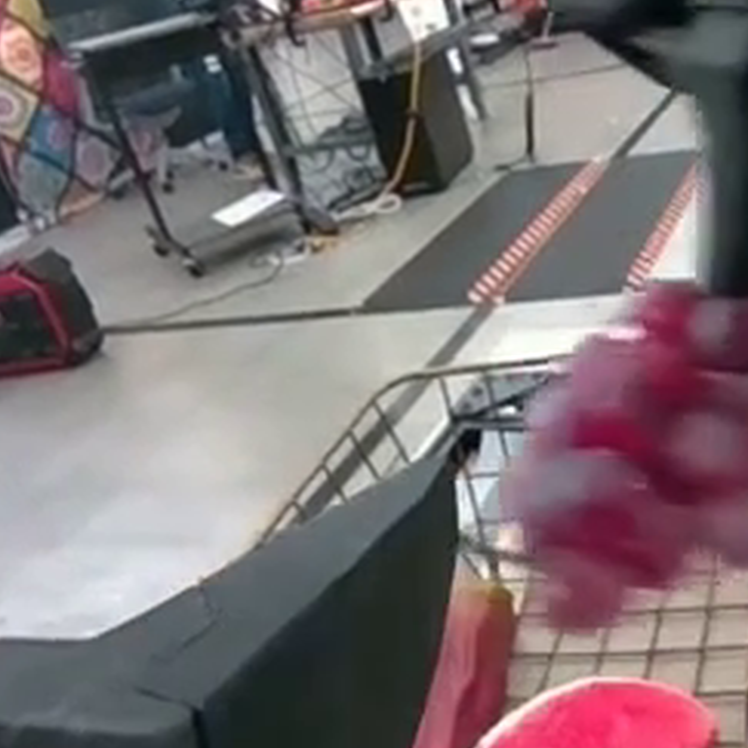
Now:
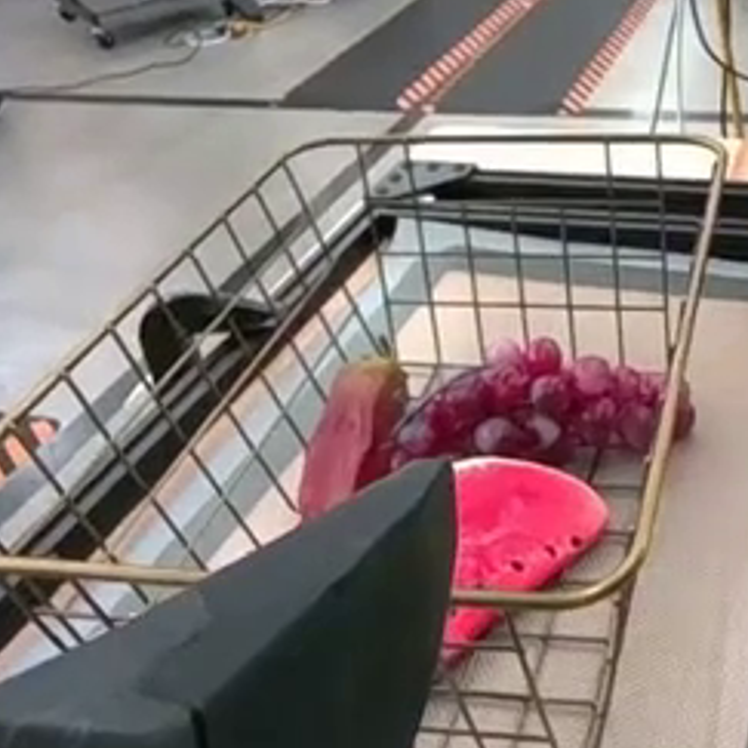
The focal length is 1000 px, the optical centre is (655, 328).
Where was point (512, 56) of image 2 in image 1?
[574, 240]
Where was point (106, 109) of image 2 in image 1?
[199, 333]
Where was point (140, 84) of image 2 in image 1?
[229, 307]
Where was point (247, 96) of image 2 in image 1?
[328, 307]
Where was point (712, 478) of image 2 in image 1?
out of view
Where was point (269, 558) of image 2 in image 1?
on the gripper
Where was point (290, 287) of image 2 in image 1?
hidden
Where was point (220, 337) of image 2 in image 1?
hidden
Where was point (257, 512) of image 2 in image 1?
out of view
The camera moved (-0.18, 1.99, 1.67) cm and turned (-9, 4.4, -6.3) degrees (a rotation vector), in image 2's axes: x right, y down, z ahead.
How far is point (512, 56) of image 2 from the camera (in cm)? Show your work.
Same point in image 1: (574, 240)
Lens distortion: small
Without the rotation = (574, 240) rotated by (9, -4.4, 6.3) degrees = (512, 64)
Parallax in y = 64 − 56 = 8 px, too small to triangulate
Depth by eye ≈ 327.8 cm
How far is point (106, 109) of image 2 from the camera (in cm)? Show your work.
Same point in image 1: (199, 333)
Lens distortion: small
Without the rotation = (199, 333) rotated by (9, -4.4, 6.3) degrees = (106, 114)
Parallax in y = 114 − 109 = 5 px, too small to triangulate
Depth by eye ≈ 329.6 cm
